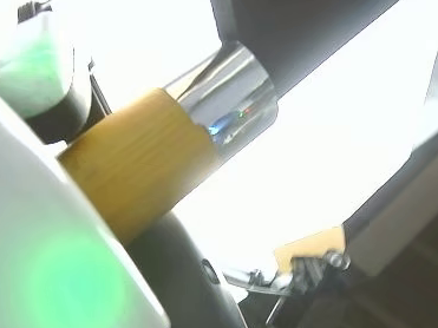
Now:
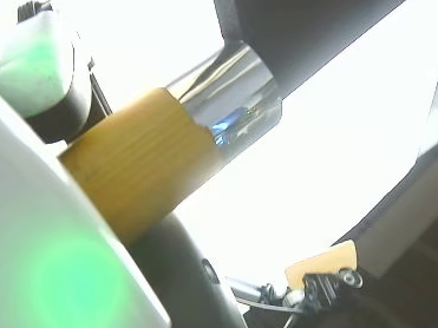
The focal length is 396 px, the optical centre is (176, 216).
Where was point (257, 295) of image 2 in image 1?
[247, 280]
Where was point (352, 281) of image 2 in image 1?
[338, 263]
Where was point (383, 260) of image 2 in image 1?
[377, 259]
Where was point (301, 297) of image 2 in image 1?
[289, 281]
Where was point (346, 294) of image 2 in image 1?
[332, 276]
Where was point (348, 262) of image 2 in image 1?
[335, 245]
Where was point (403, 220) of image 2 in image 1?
[399, 219]
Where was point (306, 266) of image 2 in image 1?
[294, 248]
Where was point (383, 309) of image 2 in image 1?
[378, 308]
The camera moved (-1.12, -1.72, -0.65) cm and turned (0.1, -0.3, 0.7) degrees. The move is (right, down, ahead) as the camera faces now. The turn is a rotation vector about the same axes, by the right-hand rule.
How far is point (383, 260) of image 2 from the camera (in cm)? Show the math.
In image 1: (377, 259)
Lens distortion: small
Corrected for the turn = (377, 259) rotated by (-0.1, 0.3, -0.7) degrees = (380, 257)
Parallax in x = 380 - 383 = -3 px, too small to triangulate
Estimated depth ≈ 203.7 cm
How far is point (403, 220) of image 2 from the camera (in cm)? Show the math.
In image 1: (399, 219)
Lens distortion: too large to triangulate
Estimated depth ≈ 205.0 cm
